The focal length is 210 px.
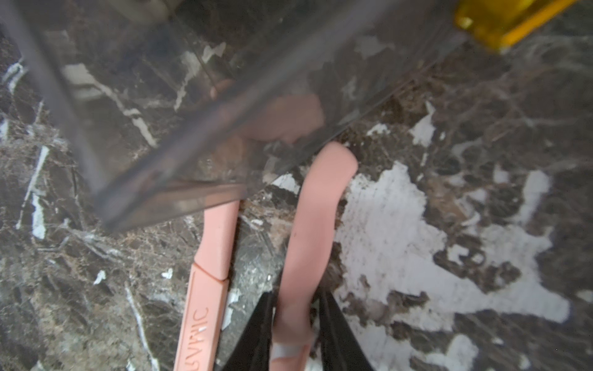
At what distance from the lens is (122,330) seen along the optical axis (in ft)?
0.396

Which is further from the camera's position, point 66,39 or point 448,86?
point 66,39

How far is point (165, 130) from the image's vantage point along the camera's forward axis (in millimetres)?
115

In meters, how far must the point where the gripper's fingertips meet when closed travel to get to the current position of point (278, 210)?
0.041

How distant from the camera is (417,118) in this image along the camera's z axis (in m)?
0.090

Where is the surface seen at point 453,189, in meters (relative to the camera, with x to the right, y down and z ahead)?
(0.067, 0.001, 0.087)

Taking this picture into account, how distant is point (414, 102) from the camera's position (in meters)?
0.090

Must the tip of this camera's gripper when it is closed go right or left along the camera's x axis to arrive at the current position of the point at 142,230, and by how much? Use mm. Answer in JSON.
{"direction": "left", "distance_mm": 87}

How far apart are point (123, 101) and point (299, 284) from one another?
13.6cm

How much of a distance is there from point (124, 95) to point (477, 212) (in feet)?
0.613

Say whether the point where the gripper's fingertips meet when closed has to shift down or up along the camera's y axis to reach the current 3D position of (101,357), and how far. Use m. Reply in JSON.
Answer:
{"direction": "down", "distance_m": 0.044}

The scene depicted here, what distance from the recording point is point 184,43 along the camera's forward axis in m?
0.112

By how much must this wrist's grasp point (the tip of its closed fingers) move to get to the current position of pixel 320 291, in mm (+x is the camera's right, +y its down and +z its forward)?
(12, -5, 2)

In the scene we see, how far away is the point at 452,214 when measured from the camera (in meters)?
0.088

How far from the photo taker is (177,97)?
113 mm

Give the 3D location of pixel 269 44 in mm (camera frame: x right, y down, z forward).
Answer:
(-12, -65, 103)

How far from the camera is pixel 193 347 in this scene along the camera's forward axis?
4.14 inches

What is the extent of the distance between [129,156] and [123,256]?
0.177ft

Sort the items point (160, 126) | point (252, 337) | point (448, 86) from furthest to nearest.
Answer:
point (160, 126) → point (448, 86) → point (252, 337)

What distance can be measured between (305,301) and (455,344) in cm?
6.5

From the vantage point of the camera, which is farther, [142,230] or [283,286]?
[142,230]

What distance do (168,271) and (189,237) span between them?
0.074ft

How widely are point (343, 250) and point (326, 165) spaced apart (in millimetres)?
38

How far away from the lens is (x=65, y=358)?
0.424 feet

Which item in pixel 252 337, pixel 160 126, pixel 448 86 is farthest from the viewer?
pixel 160 126

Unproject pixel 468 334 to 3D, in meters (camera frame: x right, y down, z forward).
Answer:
(0.073, 0.057, 0.086)
